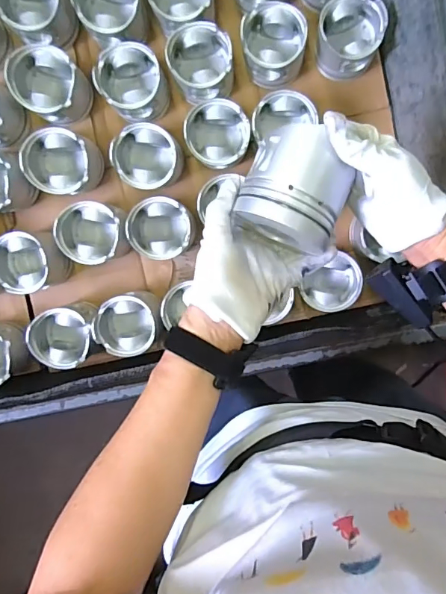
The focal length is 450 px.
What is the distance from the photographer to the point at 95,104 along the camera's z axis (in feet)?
2.359

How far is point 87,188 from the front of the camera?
69.7 centimetres

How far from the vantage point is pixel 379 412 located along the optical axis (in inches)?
16.47

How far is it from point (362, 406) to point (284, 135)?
0.268m

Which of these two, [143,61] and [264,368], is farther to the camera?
[143,61]

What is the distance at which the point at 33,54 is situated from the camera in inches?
25.01

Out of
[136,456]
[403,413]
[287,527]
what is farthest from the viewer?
[403,413]

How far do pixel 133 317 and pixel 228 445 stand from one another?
13.52 inches

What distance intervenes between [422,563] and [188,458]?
0.193 meters

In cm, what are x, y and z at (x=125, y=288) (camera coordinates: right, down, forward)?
(-16.2, -1.5, 76.1)

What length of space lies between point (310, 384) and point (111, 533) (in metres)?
0.570

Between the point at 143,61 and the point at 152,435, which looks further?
the point at 143,61

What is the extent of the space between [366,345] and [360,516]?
1.133 feet

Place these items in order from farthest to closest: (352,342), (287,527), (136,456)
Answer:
(352,342)
(136,456)
(287,527)

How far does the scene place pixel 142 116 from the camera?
0.675 m

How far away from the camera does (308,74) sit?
701mm

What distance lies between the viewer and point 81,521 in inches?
12.39

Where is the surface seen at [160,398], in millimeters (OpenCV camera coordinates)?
(-48, 79, 356)

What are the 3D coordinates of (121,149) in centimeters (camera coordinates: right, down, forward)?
(-15.2, -22.3, 68.0)

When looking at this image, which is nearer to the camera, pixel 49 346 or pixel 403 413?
pixel 403 413

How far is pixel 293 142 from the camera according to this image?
381 millimetres

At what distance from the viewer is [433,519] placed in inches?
9.00

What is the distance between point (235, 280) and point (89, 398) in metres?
0.319
